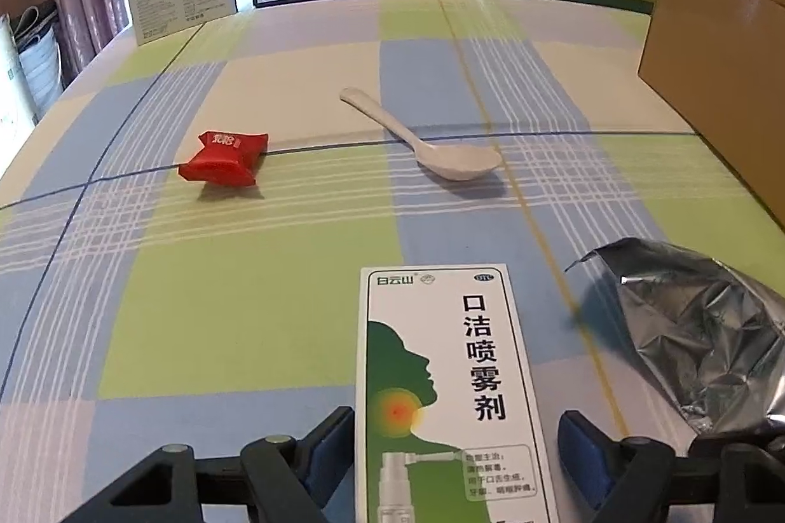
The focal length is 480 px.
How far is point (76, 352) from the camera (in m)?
0.174
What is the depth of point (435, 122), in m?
0.304
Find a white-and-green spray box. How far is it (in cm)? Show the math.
Pixel: (450, 381)
Edges: (356, 410), (538, 410)
Apparent size = 538 − 356 = 182 px
Actual size ≈ 5.4 cm
Distance from the camera = focal length × actual size ÷ apparent size = 480 × 5.4 ÷ 182 = 14.2 cm
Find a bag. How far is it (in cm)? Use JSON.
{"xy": [724, 332], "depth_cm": 15.4}
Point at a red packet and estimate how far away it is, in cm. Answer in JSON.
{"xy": [225, 156], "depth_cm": 23.8}
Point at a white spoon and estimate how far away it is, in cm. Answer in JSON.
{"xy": [443, 150], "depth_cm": 27.7}
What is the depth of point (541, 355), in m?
0.195
